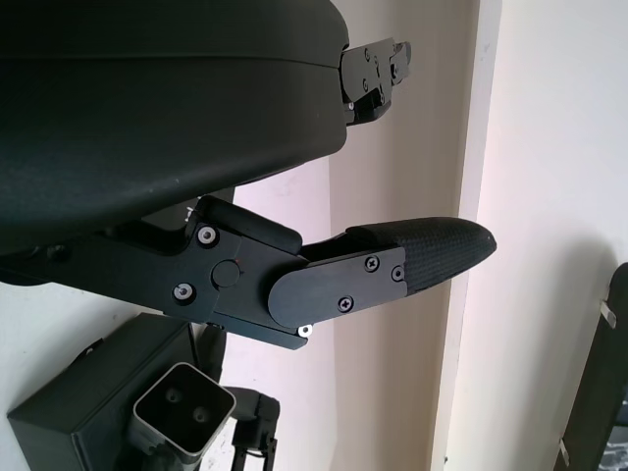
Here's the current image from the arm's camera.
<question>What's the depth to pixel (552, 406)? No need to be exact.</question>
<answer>308 mm.</answer>
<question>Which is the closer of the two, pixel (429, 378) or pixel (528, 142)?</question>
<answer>Pixel (528, 142).</answer>
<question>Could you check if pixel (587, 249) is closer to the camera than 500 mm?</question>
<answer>Yes.</answer>
